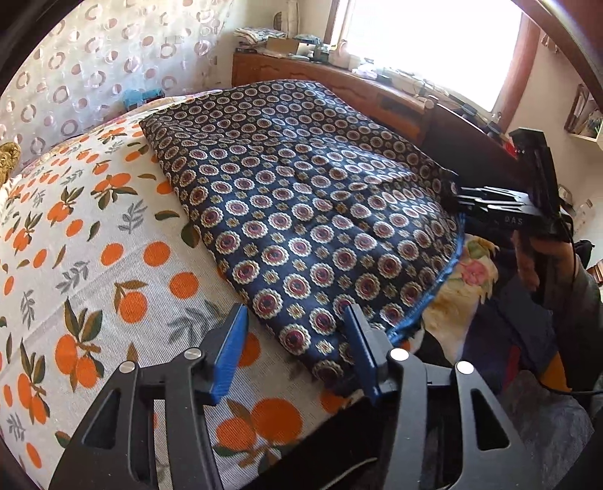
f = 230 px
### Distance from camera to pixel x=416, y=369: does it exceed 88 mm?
No.

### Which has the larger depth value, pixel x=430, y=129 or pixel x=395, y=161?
Pixel x=430, y=129.

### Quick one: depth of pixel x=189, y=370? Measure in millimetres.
Approx. 64 mm.

